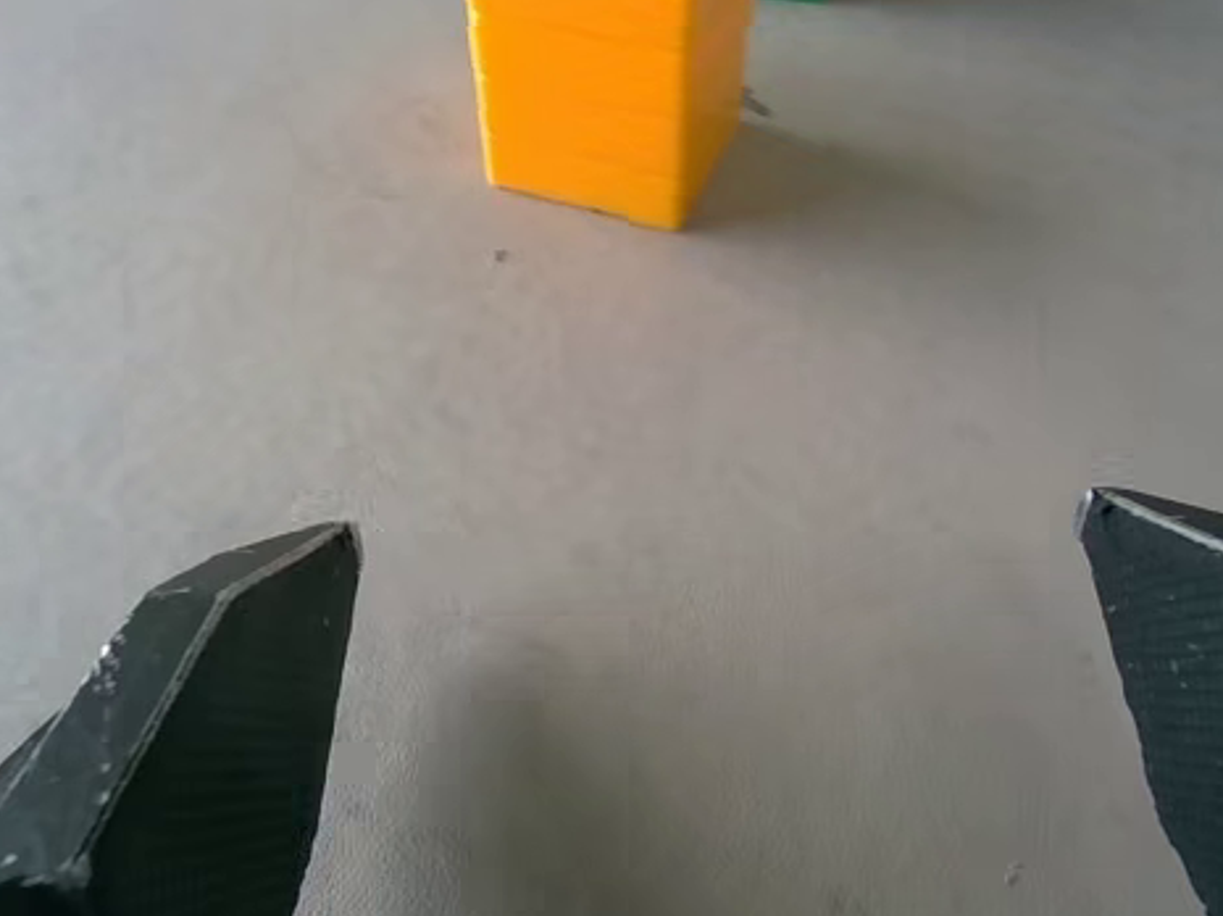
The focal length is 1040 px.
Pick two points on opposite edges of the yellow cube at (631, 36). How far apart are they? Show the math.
Actual size ≈ 4.3 cm
Endpoints: (465, 17), (745, 50)
Apparent size = √((745 − 465)² + (50 − 17)²) = 282 px
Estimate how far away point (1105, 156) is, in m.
0.174
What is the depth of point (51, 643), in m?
0.113
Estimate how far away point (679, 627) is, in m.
0.117
